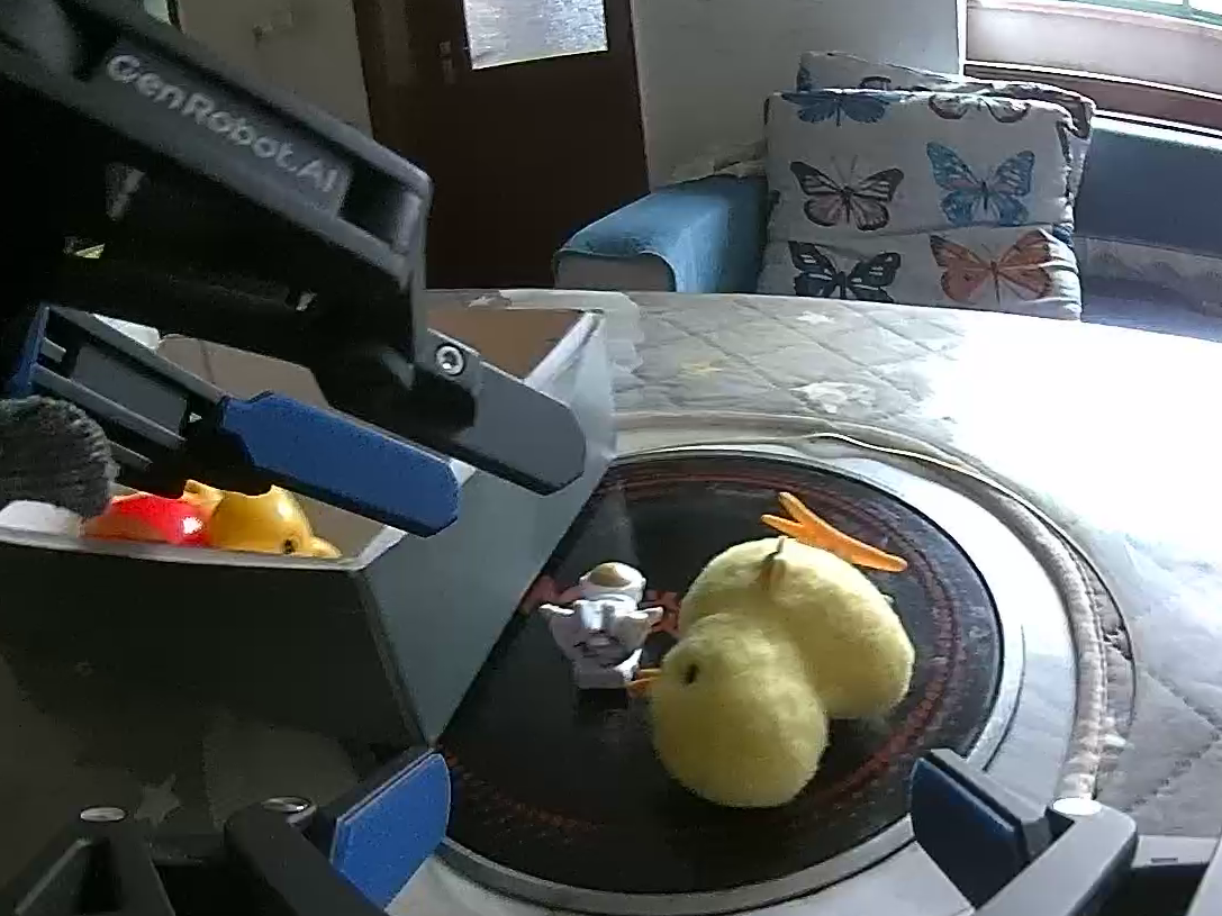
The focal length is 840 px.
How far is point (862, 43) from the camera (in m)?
1.571
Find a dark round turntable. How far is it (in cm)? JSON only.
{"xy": [569, 812], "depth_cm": 22.3}
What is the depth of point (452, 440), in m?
0.138
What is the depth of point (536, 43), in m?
2.110
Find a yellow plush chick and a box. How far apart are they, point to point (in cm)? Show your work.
Yellow plush chick: pixel (788, 644), depth ≈ 20.9 cm
Box: pixel (370, 644), depth ≈ 21.1 cm
Gap across the image ≈ 10.9 cm
Depth gap = 21.1 - 20.9 = 0.2 cm
Straight-line distance = √(gap across the image² + depth gap²) = √(10.9² + 0.2²) = 10.9 cm
